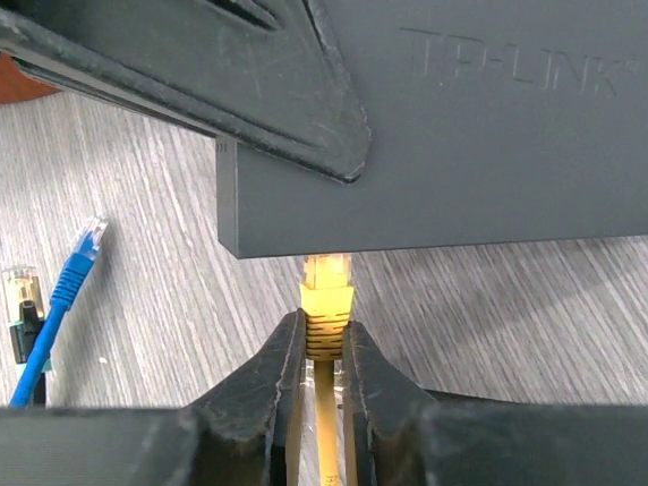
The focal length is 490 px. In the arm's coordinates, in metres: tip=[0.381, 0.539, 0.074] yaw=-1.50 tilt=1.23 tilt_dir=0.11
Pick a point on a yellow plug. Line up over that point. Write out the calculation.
Yellow plug: pixel (324, 296)
Where the gripper would land: (324, 328)
Offset right in the picture ≈ 0.001 m
Offset up in the picture ≈ 0.006 m
Picture right, in the arm's axes = (cos(yaw), sin(yaw)) = (cos(-1.50), sin(-1.50)) = (0.071, -0.997)
Picture up, in the arm's axes = (-sin(yaw), cos(yaw)) = (0.997, 0.071)
Move = offset right × picture right + offset up × picture up = 0.001 × (0.071, -0.997) + 0.006 × (0.997, 0.071) = (0.006, -0.001) m
Goal = tip + move = (0.381, 0.539) + (0.006, -0.001) = (0.387, 0.538) m
Distance to move = √(0.006² + (-0.001)²) = 0.006 m
Already lined up (within 0.02 m)? 0.006 < 0.02, so yes
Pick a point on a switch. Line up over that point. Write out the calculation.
Switch: pixel (486, 125)
Where the gripper would land: (324, 328)
Offset right in the picture ≈ 0.046 m
Offset up in the picture ≈ 0.045 m
Picture right, in the arm's axes = (cos(yaw), sin(yaw)) = (cos(-1.50), sin(-1.50)) = (0.071, -0.997)
Picture up, in the arm's axes = (-sin(yaw), cos(yaw)) = (0.997, 0.071)
Move = offset right × picture right + offset up × picture up = 0.046 × (0.071, -0.997) + 0.045 × (0.997, 0.071) = (0.048, -0.043) m
Goal = tip + move = (0.381, 0.539) + (0.048, -0.043) = (0.429, 0.496) m
Distance to move = √(0.048² + (-0.043)²) = 0.064 m
Already lined up (within 0.02 m)? 0.064 ≥ 0.02, so no
